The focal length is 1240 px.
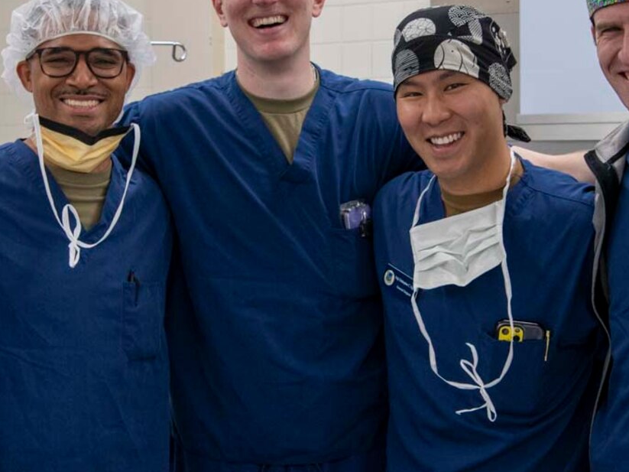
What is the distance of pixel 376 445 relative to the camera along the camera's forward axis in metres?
2.35

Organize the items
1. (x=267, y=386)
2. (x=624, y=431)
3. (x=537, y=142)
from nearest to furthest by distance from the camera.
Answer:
(x=624, y=431) → (x=267, y=386) → (x=537, y=142)

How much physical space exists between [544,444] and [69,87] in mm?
1043

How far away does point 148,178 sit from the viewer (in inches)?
93.0

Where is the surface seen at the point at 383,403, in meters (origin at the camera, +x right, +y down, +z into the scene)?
(0.13, 0.32, 2.36)

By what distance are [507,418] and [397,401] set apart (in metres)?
0.22

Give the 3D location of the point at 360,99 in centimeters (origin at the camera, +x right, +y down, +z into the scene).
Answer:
(9, -27, 246)

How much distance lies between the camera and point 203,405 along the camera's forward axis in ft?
7.82

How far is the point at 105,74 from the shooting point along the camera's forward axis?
90.0 inches

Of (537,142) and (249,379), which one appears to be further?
(537,142)

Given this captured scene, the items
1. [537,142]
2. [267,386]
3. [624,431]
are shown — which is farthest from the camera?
[537,142]

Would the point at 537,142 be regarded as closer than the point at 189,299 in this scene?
No

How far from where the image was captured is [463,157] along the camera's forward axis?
2.06 meters

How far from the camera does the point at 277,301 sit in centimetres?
233

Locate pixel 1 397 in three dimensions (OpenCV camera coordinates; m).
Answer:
(-0.53, 0.27, 2.12)

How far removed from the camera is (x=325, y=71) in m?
2.61

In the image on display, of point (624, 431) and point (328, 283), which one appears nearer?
point (624, 431)

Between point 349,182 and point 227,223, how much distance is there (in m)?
0.24

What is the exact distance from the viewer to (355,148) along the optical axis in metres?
2.40

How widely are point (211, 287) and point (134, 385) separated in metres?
0.27

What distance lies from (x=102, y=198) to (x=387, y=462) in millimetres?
698

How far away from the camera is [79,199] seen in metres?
2.23

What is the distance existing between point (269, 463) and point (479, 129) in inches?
29.7
